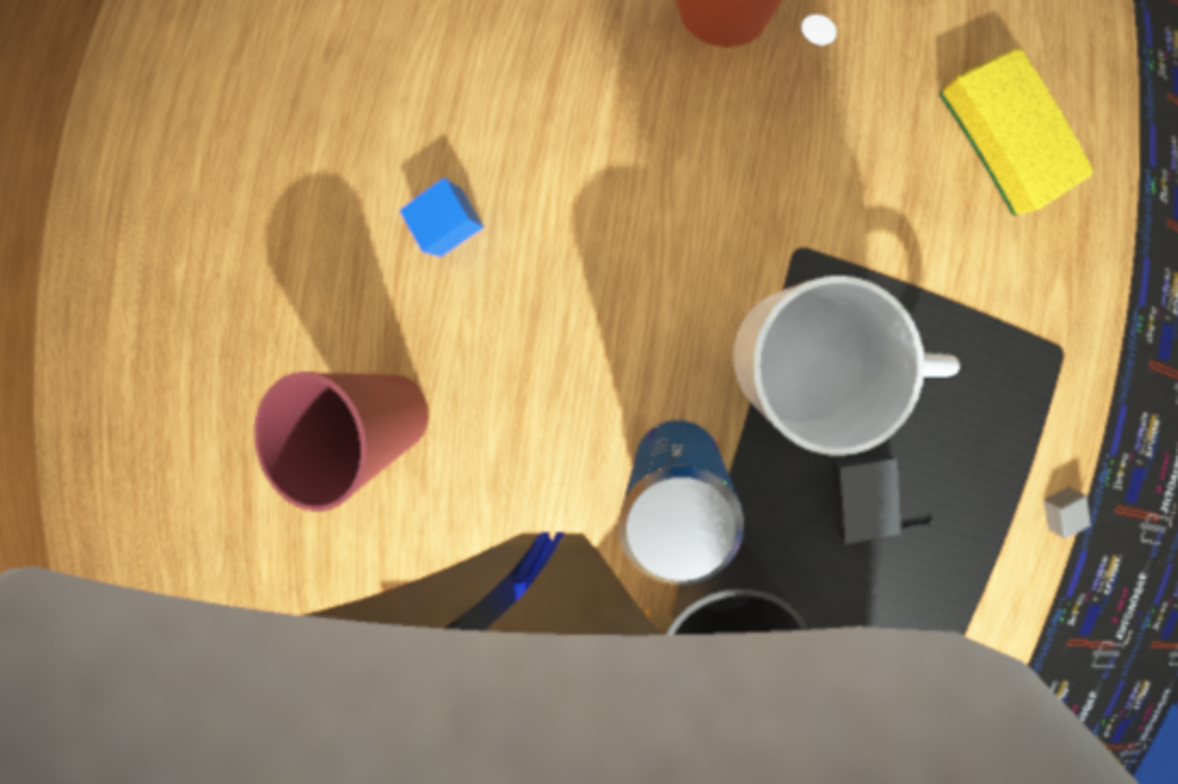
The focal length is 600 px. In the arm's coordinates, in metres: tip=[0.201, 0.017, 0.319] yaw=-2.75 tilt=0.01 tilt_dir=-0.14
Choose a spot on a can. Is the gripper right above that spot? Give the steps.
Can: pixel (679, 506)
Where the gripper would land: (630, 401)
Gap right in the picture ≈ 0.028 m
Gap up in the picture ≈ -0.027 m
Picture right, in the arm's axes = (cos(yaw), sin(yaw)) = (cos(-2.75), sin(-2.75)) = (-0.924, -0.382)
Picture up, in the arm's axes = (-sin(yaw), cos(yaw)) = (0.382, -0.924)
Move = gap right · picture right + gap up · picture up = 0.028 · (-0.924, -0.382) + (-0.027) · (0.382, -0.924) = (-0.036, 0.014) m
New position = tip + move = (0.201, 0.017) + (-0.036, 0.014) = (0.165, 0.031) m
Distance to move = √((-0.036)² + 0.014²) = 0.039 m
Lined up (within 0.02 m)? 0.039 ≥ 0.02, so no
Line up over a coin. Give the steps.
Coin: pixel (818, 31)
Where the gripper would land: (630, 401)
Gap right in the picture ≈ 0.126 m
Gap up in the picture ≈ 0.248 m
Picture right, in the arm's axes = (cos(yaw), sin(yaw)) = (cos(-2.75), sin(-2.75)) = (-0.924, -0.382)
Picture up, in the arm's axes = (-sin(yaw), cos(yaw)) = (0.382, -0.924)
Move = gap right · picture right + gap up · picture up = 0.126 · (-0.924, -0.382) + 0.248 · (0.382, -0.924) = (-0.022, -0.277) m
New position = tip + move = (0.201, 0.017) + (-0.022, -0.277) = (0.179, -0.260) m
Distance to move = √((-0.022)² + (-0.277)²) = 0.278 m
Lined up before the move (within 0.02 m)? 0.278 ≥ 0.02, so no
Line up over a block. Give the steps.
Block: pixel (865, 497)
Where the gripper would land: (630, 401)
Gap right in the picture ≈ 0.145 m
Gap up in the picture ≈ -0.059 m
Picture right, in the arm's axes = (cos(yaw), sin(yaw)) = (cos(-2.75), sin(-2.75)) = (-0.924, -0.382)
Picture up, in the arm's axes = (-sin(yaw), cos(yaw)) = (0.382, -0.924)
Move = gap right · picture right + gap up · picture up = 0.145 · (-0.924, -0.382) + (-0.059) · (0.382, -0.924) = (-0.157, -0.001) m
New position = tip + move = (0.201, 0.017) + (-0.157, -0.001) = (0.044, 0.016) m
Distance to move = √((-0.157)² + (-0.001)²) = 0.157 m
Lined up before the move (within 0.02 m)? 0.157 ≥ 0.02, so no
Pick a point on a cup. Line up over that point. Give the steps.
Cup: pixel (325, 433)
Where the gripper would land: (630, 401)
Gap right in the picture ≈ -0.186 m
Gap up in the picture ≈ -0.008 m
Picture right, in the arm's axes = (cos(yaw), sin(yaw)) = (cos(-2.75), sin(-2.75)) = (-0.924, -0.382)
Picture up, in the arm's axes = (-sin(yaw), cos(yaw)) = (0.382, -0.924)
Move = gap right · picture right + gap up · picture up = -0.186 · (-0.924, -0.382) + (-0.008) · (0.382, -0.924) = (0.169, 0.078) m
New position = tip + move = (0.201, 0.017) + (0.169, 0.078) = (0.370, 0.095) m
Distance to move = √(0.169² + 0.078²) = 0.186 m
Lined up before the move (within 0.02 m)? 0.186 ≥ 0.02, so no
